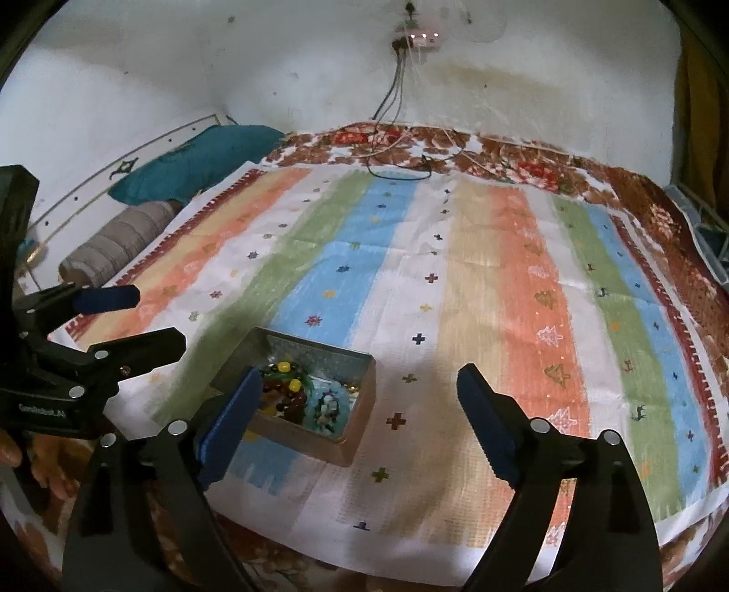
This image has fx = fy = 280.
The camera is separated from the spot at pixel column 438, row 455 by 228 millimetres.
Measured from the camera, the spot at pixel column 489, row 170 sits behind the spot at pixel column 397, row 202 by 125 millimetres.
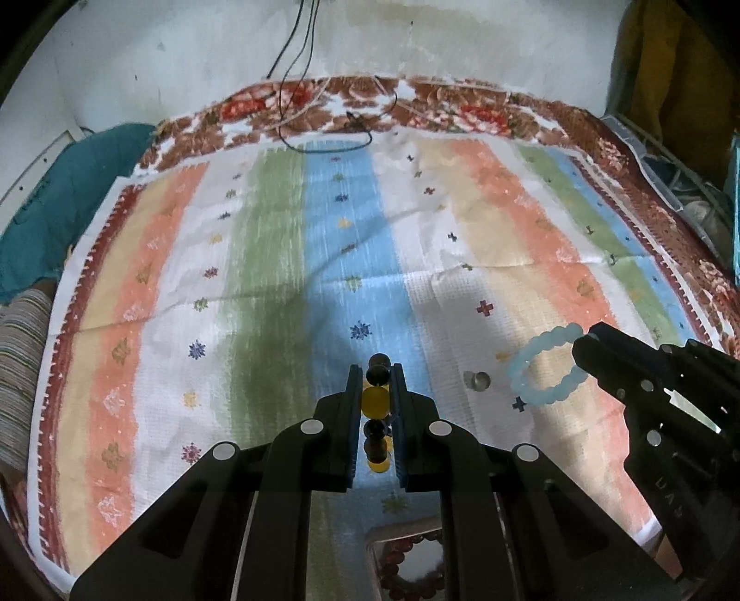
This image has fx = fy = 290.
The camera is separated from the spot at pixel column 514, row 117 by 642 millimetres.
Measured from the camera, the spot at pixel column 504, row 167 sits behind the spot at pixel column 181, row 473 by 323 millimetres.
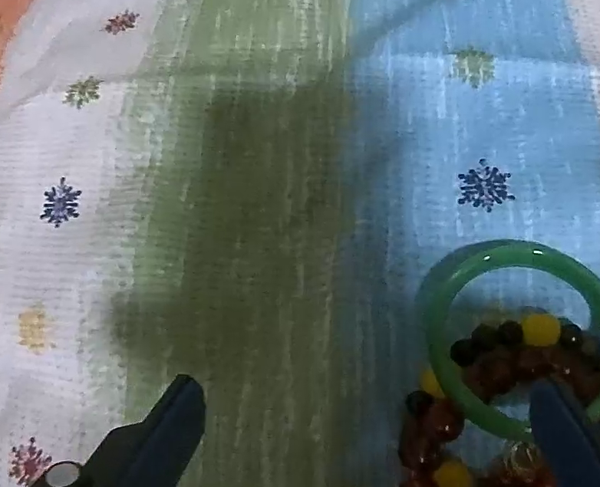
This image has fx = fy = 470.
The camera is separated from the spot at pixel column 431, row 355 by 148 millimetres.
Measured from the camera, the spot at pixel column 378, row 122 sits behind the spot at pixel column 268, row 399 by 33 millimetres.
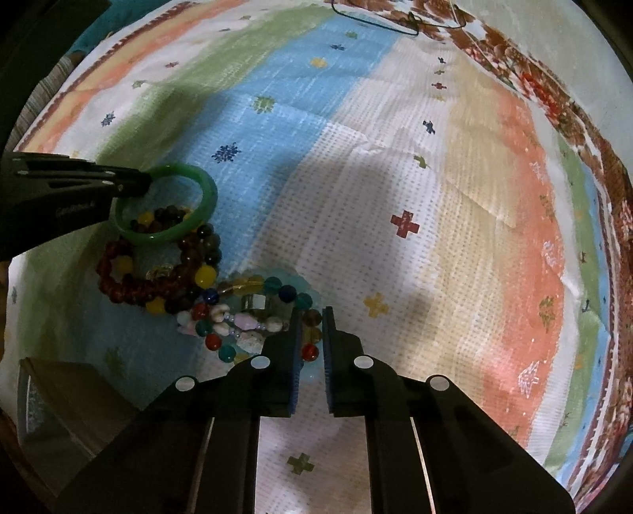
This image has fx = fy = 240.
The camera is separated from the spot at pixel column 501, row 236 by 168 millimetres.
